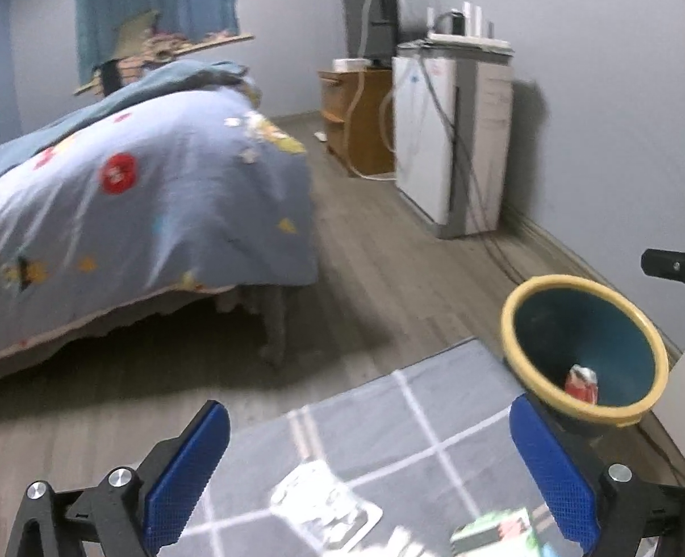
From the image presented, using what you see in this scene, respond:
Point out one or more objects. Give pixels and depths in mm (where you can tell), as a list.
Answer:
- white cabinet (445, 139): 903 mm
- wood floor (371, 281): 938 mm
- blue patterned duvet (116, 213): 534 mm
- rug (371, 395): 384 mm
- clear wrapper (326, 508)

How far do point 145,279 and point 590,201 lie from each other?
3.463 feet

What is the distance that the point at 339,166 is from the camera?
1.75m

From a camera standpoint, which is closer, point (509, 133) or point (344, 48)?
point (509, 133)

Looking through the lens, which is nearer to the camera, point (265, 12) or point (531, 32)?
point (531, 32)

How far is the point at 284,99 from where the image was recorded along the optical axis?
2786 mm

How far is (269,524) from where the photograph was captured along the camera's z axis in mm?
269

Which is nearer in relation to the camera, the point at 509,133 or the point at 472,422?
the point at 472,422

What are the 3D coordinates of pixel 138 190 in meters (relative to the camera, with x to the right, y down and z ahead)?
(-0.365, -0.161, 0.534)

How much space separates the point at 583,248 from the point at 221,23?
321.1 cm

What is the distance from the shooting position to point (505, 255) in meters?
1.00

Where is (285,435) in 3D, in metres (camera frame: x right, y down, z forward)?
(-0.064, 0.169, 0.352)

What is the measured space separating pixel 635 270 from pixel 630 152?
292mm

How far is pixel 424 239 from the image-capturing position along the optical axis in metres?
1.09

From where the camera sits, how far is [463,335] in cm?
75.3

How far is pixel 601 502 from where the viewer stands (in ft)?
0.16

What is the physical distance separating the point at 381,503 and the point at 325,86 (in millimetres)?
1833

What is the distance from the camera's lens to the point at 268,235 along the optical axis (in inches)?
23.77
